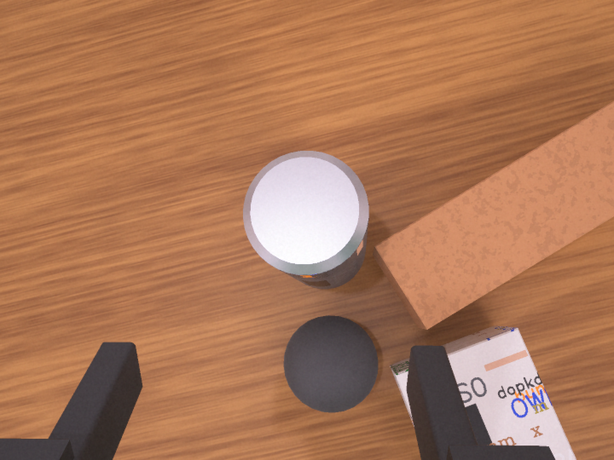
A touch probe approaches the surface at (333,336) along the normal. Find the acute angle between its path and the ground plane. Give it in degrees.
approx. 53 deg
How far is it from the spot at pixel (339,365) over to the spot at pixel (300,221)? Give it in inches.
approx. 4.1 in
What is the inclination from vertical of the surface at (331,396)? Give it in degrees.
approx. 54 deg
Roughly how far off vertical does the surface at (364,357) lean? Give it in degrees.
approx. 42 deg
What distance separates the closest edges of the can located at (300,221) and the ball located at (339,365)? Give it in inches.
approx. 0.7 in
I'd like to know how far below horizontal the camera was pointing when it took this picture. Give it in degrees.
approx. 79 deg
